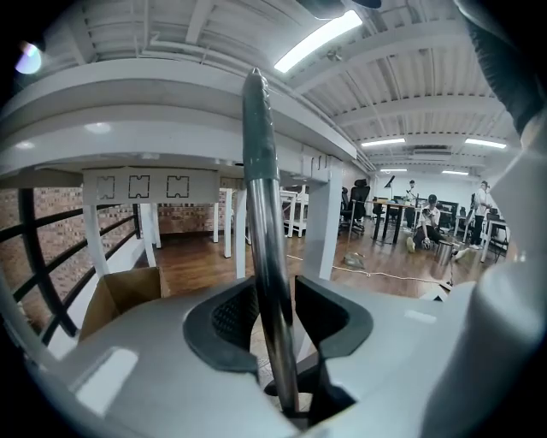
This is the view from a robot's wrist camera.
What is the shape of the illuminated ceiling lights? The illuminated ceiling lights are long, narrow rectangular strips.
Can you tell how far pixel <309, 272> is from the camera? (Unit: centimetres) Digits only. 26.4
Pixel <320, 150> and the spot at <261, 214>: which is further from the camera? pixel <320, 150>
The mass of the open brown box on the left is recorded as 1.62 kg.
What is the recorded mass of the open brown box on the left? 1.62 kg
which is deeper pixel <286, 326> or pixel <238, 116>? pixel <238, 116>
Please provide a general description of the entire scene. The photograph shows a wide-angle view of an indoor workspace with a wooden floor, a white ceiling and white furniture. In the foreground, dark gripper jaws surround an upright metallic object, and an open brown box stands to the left. Several people, chairs and desks are visible in the background on the right.
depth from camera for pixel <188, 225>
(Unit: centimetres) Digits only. 158.1
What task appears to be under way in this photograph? The gripper appears to be grasping or manipulating an upright metal rod with a grey-green end.
